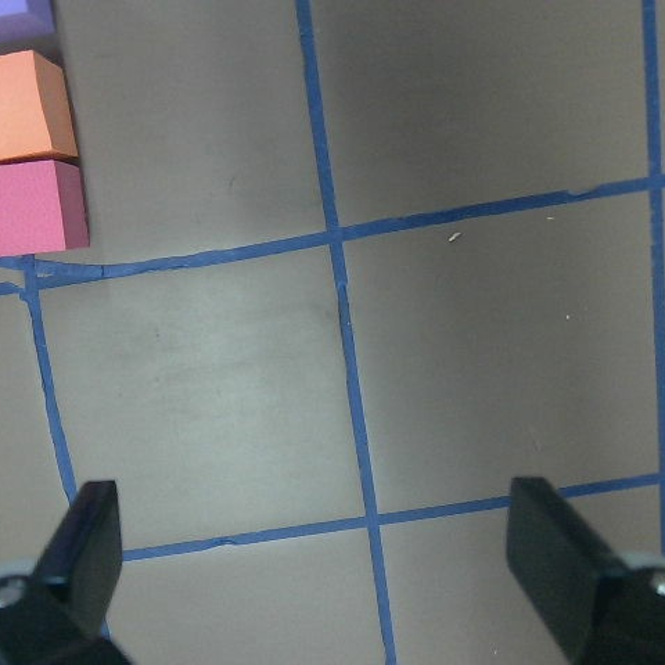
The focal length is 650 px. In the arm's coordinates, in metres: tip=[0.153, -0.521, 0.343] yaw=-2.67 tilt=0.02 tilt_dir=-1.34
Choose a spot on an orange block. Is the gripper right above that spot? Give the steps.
Orange block: pixel (11, 100)
Spot straight below the gripper: (290, 298)
Error right in the image ~ -0.180 m
Error up in the image ~ 0.140 m
Image right, in the arm's axes = (cos(yaw), sin(yaw)) = (cos(-2.67), sin(-2.67)) = (-0.891, -0.454)
Image up, in the arm's axes = (-sin(yaw), cos(yaw)) = (0.454, -0.891)
Move = error right * image right + error up * image up = -0.180 * (-0.891, -0.454) + 0.140 * (0.454, -0.891) = (0.224, -0.043) m
Goal = tip + move = (0.153, -0.521) + (0.224, -0.043) = (0.377, -0.564) m
Distance to move = sqrt(0.224**2 + (-0.043)**2) = 0.228 m
Lined up (within 0.02 m)? 0.228 >= 0.02, so no
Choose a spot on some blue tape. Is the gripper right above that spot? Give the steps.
Blue tape: pixel (32, 298)
Spot straight below the gripper: (290, 298)
Error right in the image ~ -0.200 m
Error up in the image ~ 0.003 m
Image right, in the arm's axes = (cos(yaw), sin(yaw)) = (cos(-2.67), sin(-2.67)) = (-0.891, -0.454)
Image up, in the arm's axes = (-sin(yaw), cos(yaw)) = (0.454, -0.891)
Move = error right * image right + error up * image up = -0.200 * (-0.891, -0.454) + 0.003 * (0.454, -0.891) = (0.180, 0.088) m
Goal = tip + move = (0.153, -0.521) + (0.180, 0.088) = (0.333, -0.433) m
Distance to move = sqrt(0.180**2 + 0.088**2) = 0.200 m
Lined up (within 0.02 m)? 0.200 >= 0.02, so no
